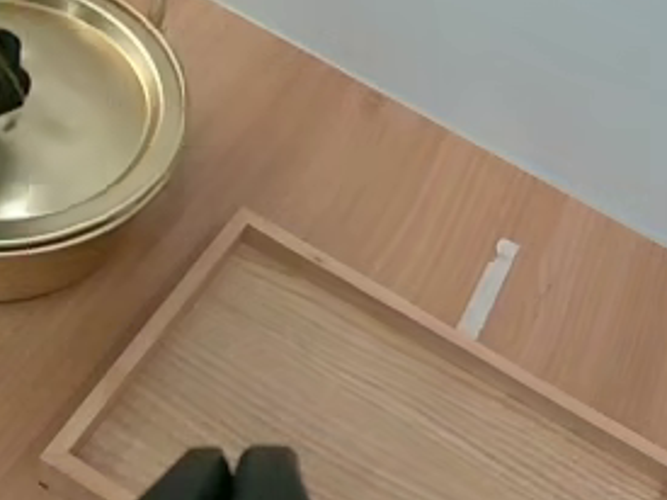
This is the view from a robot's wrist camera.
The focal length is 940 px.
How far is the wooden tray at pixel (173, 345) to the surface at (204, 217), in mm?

~84 millimeters

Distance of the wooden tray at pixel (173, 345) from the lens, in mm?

~433 millimeters

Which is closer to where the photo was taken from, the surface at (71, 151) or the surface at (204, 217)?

The surface at (71, 151)

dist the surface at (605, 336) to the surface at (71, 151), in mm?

~293 millimeters

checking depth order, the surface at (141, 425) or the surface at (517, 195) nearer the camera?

The surface at (141, 425)

